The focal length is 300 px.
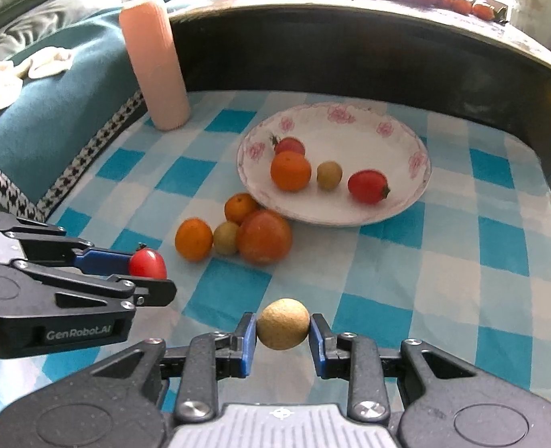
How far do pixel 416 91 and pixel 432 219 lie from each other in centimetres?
19.3

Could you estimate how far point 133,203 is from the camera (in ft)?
0.99

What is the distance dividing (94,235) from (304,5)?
1.162ft

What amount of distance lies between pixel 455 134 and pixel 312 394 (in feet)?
1.11

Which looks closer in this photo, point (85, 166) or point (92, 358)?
point (92, 358)

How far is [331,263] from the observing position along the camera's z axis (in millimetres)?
232

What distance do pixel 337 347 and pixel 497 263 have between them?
203 mm

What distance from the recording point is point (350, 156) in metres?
0.30

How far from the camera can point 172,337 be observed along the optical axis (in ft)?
0.68

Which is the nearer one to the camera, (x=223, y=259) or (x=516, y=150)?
(x=223, y=259)

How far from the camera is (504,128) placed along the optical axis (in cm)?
30.2

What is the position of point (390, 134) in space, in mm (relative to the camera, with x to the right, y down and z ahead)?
(123, -99, 296)

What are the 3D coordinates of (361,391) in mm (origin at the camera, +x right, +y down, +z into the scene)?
(20, 39, 61)

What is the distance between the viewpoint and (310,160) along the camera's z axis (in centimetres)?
30.1

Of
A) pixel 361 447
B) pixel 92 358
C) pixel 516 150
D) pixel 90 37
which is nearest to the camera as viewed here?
pixel 361 447

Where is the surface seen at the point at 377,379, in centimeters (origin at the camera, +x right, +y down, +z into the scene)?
(2.6, 3.9, 6.6)

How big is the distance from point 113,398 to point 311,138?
1.020 feet

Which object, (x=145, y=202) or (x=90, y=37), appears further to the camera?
(x=90, y=37)

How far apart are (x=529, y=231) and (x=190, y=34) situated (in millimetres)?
502

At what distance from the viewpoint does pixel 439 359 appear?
7.2cm

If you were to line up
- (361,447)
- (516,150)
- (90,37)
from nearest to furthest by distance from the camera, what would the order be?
1. (361,447)
2. (516,150)
3. (90,37)

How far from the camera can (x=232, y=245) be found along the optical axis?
0.23 metres

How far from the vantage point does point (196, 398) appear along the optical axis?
0.190 ft
